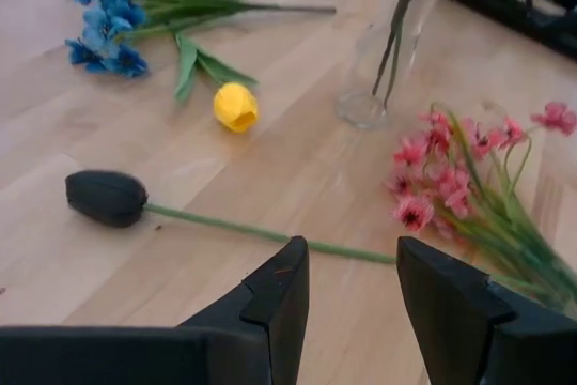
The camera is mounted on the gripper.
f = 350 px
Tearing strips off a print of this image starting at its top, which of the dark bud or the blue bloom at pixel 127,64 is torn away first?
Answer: the blue bloom
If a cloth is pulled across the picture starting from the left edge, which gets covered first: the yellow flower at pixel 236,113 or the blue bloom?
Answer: the blue bloom
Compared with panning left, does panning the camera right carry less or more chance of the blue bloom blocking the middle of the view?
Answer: less
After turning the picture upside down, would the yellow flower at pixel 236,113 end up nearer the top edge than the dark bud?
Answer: no
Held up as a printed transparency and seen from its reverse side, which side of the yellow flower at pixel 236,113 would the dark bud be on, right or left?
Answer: right
